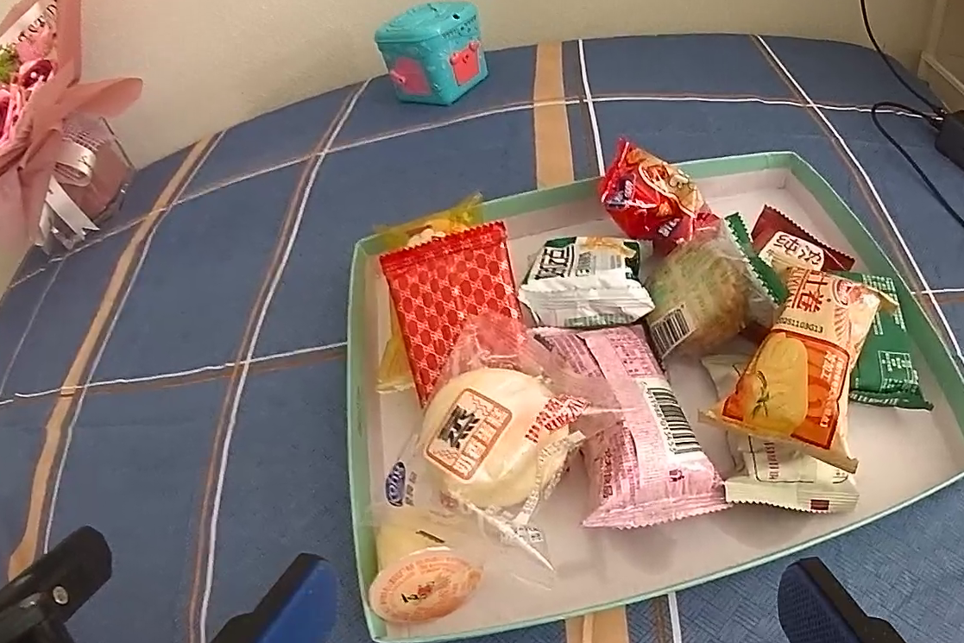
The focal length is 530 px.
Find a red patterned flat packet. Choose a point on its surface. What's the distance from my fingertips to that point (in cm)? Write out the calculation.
Where the fingertips would meet: pixel (558, 546), depth ≈ 12.9 cm
Red patterned flat packet: pixel (452, 305), depth ≈ 23.2 cm
Ahead = object depth - fingertip depth = 23.2 - 12.9 = 10.3 cm
Right of the fingertips ≈ -4.7 cm
Down from the fingertips ≈ -7.9 cm
Straight-line distance = √(ahead² + right² + down²) = √(10.3² + (-4.7)² + (-7.9)²) = 13.8 cm
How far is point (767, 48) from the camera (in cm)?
44.6
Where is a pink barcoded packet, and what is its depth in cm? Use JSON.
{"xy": [636, 438], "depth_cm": 19.9}
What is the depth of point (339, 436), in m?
0.265
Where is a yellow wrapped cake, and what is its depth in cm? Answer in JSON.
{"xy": [431, 224], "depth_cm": 26.4}
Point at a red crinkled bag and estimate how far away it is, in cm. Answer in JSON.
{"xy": [653, 194], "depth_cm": 26.0}
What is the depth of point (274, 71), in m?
0.489
